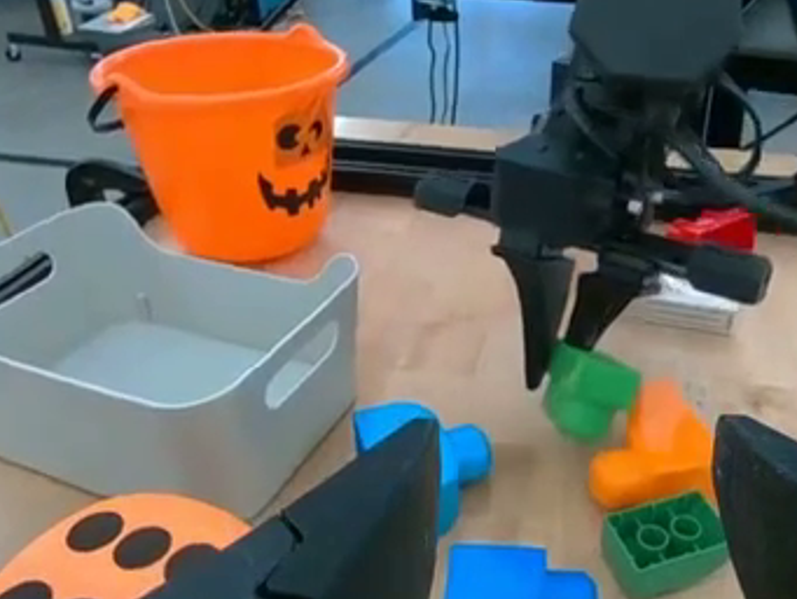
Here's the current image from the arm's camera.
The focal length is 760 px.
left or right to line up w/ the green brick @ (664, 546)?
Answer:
The green brick @ (664, 546)? right.
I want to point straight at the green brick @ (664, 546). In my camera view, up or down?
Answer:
The answer is down.
